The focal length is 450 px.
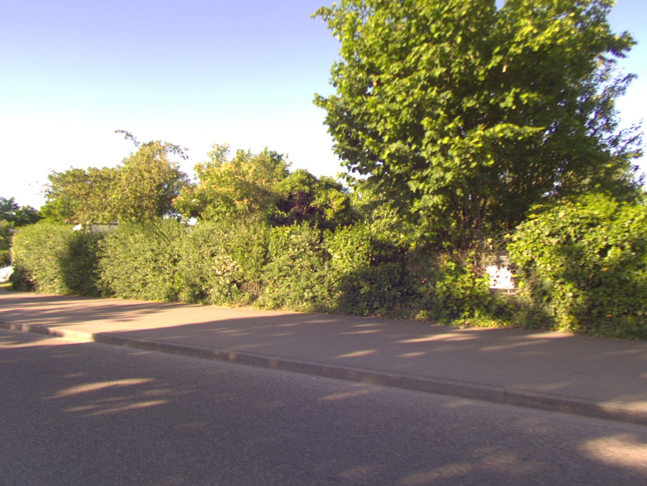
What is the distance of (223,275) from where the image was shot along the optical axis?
10.9 m

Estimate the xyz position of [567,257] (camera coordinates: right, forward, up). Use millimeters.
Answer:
(3828, 7324, -222)

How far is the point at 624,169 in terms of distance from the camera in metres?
9.17

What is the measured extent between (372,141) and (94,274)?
9.92 metres

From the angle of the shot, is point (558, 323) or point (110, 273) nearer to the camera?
point (558, 323)

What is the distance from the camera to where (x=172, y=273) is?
11.9 metres

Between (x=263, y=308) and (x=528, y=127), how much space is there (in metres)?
5.87

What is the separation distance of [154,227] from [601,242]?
1028 centimetres

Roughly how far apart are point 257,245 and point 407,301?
3591mm

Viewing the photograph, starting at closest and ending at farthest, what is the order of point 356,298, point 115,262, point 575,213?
1. point 575,213
2. point 356,298
3. point 115,262

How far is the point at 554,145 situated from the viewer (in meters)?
8.44

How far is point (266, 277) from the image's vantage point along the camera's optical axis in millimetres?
10887

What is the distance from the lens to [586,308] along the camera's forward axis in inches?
287

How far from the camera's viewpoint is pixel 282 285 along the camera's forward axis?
1018 centimetres

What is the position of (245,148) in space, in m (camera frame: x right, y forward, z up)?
(-2.05, 11.63, 2.39)

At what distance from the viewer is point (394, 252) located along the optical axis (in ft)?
31.4

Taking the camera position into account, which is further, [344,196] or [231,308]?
[344,196]

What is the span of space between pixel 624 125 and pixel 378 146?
6.41 m

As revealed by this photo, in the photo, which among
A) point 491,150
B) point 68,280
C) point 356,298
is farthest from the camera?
point 68,280

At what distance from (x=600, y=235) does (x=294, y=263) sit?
5.68 meters

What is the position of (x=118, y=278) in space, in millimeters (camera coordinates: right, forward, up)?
(-6027, 12823, -1025)

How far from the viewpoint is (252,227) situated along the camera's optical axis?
10728 millimetres

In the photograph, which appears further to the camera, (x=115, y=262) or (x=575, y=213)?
(x=115, y=262)
